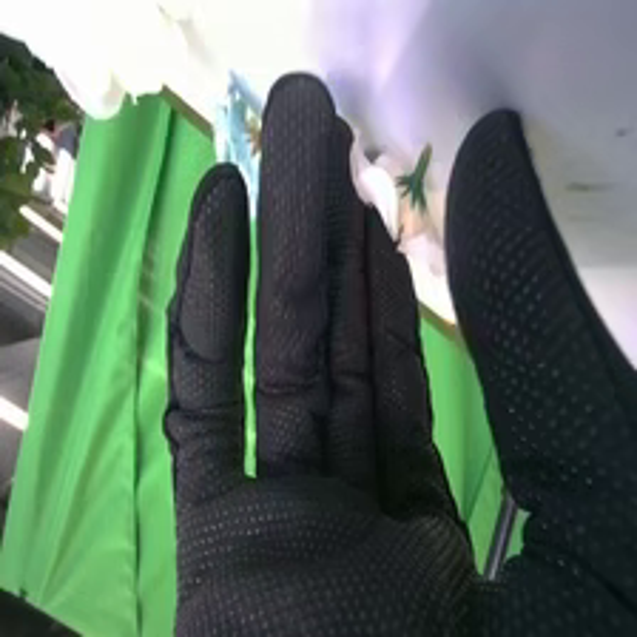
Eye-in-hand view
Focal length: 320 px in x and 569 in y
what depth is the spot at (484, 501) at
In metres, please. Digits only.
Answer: 1.249
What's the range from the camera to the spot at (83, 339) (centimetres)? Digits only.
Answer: 109.7
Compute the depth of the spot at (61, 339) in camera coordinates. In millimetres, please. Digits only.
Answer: 1084
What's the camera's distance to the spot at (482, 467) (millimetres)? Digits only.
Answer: 1265
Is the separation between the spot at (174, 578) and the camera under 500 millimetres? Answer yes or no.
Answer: No.
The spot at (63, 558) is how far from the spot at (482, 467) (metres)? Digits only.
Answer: 1.535
